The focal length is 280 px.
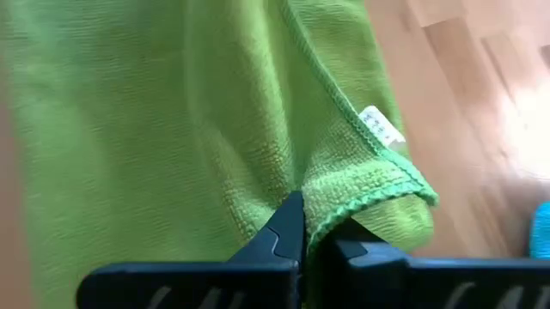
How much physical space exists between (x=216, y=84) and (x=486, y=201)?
187 millimetres

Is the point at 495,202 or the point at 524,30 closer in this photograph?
the point at 495,202

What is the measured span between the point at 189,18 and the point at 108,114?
0.226ft

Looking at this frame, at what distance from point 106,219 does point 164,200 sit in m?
0.028

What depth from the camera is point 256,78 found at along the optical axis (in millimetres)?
140

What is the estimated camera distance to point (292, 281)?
0.118 feet

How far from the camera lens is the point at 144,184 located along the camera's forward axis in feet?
0.472

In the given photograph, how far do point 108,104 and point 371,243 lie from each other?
148mm

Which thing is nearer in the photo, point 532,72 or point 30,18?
point 30,18

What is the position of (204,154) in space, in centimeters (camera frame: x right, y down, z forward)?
(-4.0, 0.0, 14.9)

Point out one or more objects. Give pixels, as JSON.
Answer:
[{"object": "white label", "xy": [377, 127]}]

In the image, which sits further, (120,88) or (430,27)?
(430,27)

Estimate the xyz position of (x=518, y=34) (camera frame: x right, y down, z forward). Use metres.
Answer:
(0.187, -0.094, 0.215)

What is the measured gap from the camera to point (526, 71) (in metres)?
0.210

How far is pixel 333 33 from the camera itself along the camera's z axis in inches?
6.89

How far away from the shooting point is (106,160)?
0.469ft

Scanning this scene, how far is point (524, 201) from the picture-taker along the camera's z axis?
189mm

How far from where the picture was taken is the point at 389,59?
0.617 feet
